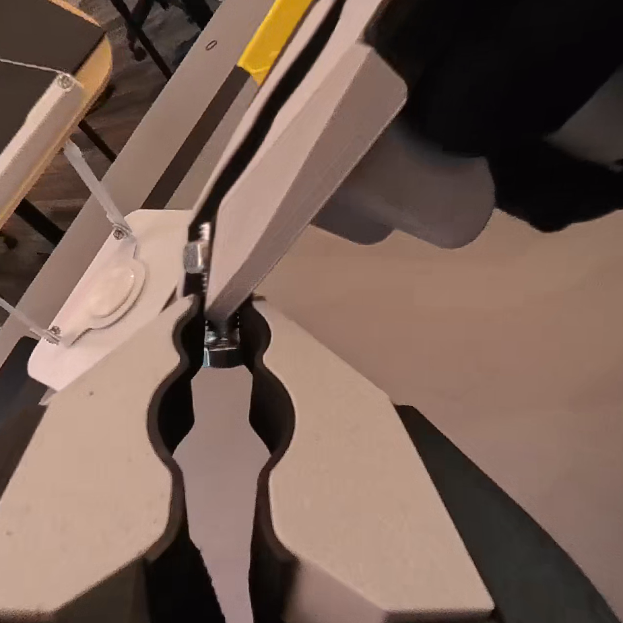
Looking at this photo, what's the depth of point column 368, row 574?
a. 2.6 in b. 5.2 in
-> a. 2.6 in
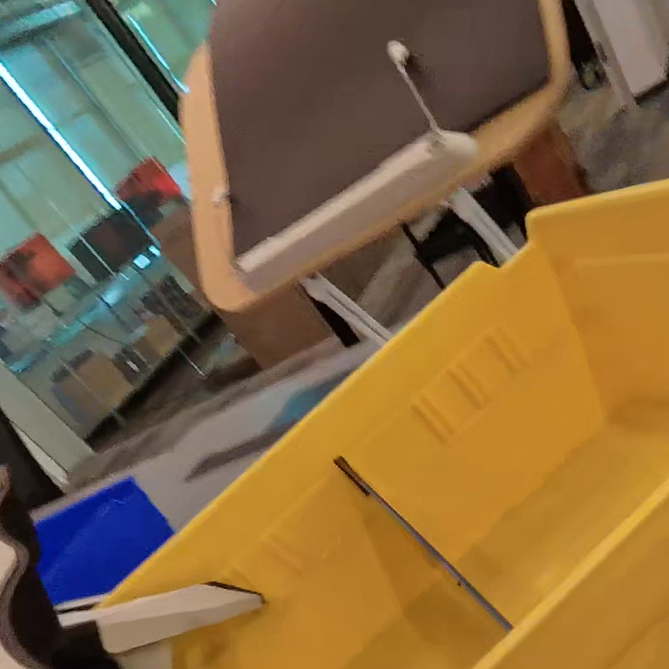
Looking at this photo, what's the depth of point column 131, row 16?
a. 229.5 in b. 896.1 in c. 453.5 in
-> a. 229.5 in
